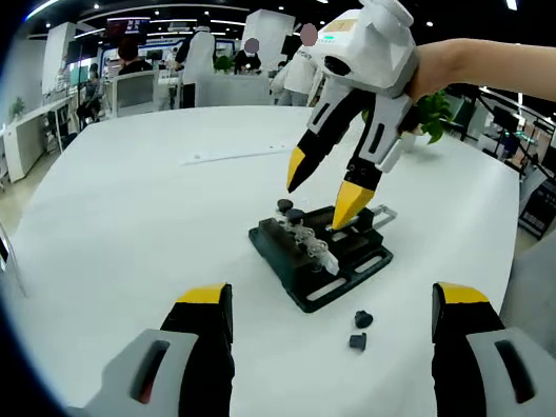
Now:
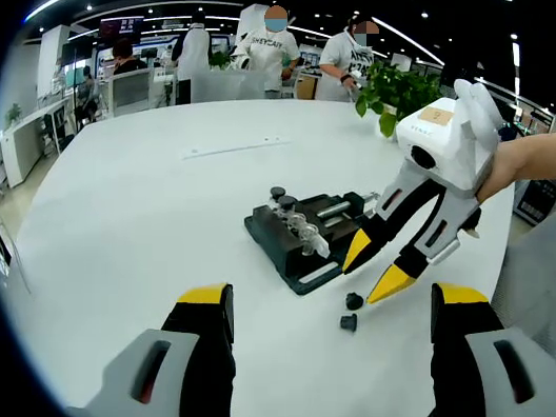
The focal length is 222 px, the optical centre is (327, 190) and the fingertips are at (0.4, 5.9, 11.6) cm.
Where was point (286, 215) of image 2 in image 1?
[294, 229]
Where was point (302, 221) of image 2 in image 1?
[311, 237]
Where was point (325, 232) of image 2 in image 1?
[334, 247]
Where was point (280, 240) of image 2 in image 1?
[288, 256]
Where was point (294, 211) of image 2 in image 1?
[302, 225]
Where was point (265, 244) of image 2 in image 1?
[271, 259]
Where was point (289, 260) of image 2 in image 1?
[296, 277]
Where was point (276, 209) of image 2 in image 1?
[283, 222]
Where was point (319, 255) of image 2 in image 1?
[328, 272]
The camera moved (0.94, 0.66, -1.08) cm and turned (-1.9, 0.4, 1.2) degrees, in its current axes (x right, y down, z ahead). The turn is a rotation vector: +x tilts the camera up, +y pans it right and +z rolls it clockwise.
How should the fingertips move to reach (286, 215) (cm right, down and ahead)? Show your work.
Match in image 1: (294, 229)
Lens distortion: small
Corrected for the turn = (294, 229) rotated by (1.9, -0.4, -1.2) degrees = (293, 222)
Parallax in x = 293 - 286 = 7 px, too small to triangulate
Estimated depth: about 24.9 cm
Right of the camera = (x - centre x) * depth / focal length = (286 - 327) * 24.9 / 222 = -4.6 cm
Down from the camera = (y - centre y) * depth / focal length = (215 - 190) * 24.9 / 222 = 2.8 cm
Offset = (right, down, depth) - fingertips = (-4.6, 2.8, 24.9) - (0.4, 5.9, 11.6) = (-5.0, -3.1, 13.3) cm
Between the fingers? no
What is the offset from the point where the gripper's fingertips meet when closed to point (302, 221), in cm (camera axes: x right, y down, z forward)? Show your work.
Match in image 1: (311, 237)
Lens distortion: small
Corrected for the turn = (311, 237) rotated by (1.9, -0.4, -1.2) degrees = (310, 230)
Parallax in y = 230 - 221 = 9 px, too small to triangulate
Estimated depth: about 24.3 cm
Right of the camera = (x - centre x) * depth / focal length = (302 - 327) * 24.3 / 222 = -2.7 cm
Down from the camera = (y - centre y) * depth / focal length = (221 - 190) * 24.3 / 222 = 3.4 cm
Offset = (right, down, depth) - fingertips = (-2.7, 3.4, 24.3) - (0.4, 5.9, 11.6) = (-3.1, -2.5, 12.7) cm
Between the fingers? no
